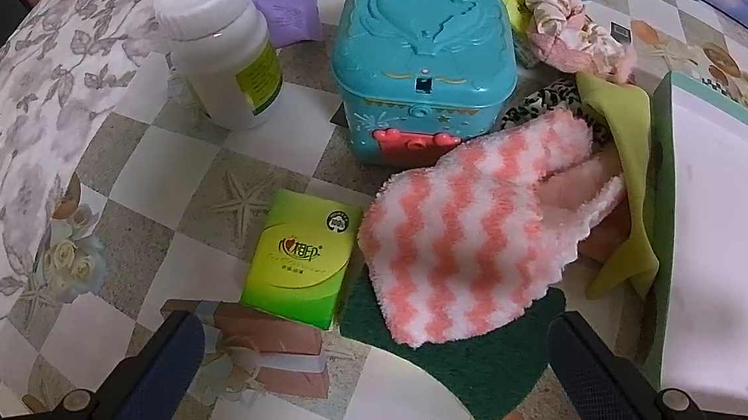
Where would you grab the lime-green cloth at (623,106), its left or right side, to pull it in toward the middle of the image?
Left.
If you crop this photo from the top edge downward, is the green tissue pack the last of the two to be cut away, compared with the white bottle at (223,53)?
Yes.
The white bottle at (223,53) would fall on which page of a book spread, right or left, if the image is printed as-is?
Left.
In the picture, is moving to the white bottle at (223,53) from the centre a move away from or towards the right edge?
Away from.
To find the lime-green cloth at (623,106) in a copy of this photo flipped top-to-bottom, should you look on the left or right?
Right.
